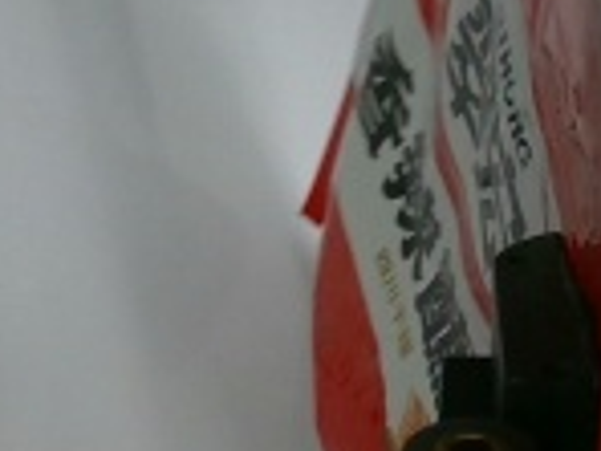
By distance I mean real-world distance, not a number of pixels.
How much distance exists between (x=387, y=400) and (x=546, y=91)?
110mm

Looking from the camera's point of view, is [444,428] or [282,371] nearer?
[444,428]

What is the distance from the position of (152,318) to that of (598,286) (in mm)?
225

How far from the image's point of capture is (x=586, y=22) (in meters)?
0.087

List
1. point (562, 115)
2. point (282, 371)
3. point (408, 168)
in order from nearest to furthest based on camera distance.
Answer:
point (562, 115)
point (408, 168)
point (282, 371)

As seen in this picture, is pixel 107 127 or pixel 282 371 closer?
pixel 282 371

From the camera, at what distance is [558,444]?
0.075m

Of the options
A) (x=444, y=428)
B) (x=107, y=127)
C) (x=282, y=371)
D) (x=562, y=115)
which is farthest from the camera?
(x=107, y=127)

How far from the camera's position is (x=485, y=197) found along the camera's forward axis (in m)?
0.138

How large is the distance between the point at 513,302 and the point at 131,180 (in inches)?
9.28

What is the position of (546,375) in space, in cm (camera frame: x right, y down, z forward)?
(2.2, 1.4, 7.7)

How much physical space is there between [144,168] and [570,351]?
24.8 cm

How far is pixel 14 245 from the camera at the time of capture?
0.985 ft

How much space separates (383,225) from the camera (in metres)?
0.196

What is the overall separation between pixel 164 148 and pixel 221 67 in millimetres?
38

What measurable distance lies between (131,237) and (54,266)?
2.4 centimetres

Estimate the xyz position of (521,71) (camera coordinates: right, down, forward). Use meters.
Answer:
(0.029, -0.020, 0.114)

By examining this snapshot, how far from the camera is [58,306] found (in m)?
0.294

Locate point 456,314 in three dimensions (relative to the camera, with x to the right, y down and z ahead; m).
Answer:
(0.029, 0.016, 0.160)

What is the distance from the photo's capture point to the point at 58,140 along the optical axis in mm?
315

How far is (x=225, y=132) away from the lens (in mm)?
323

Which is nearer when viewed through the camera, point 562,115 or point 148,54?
point 562,115

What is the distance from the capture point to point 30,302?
0.294m
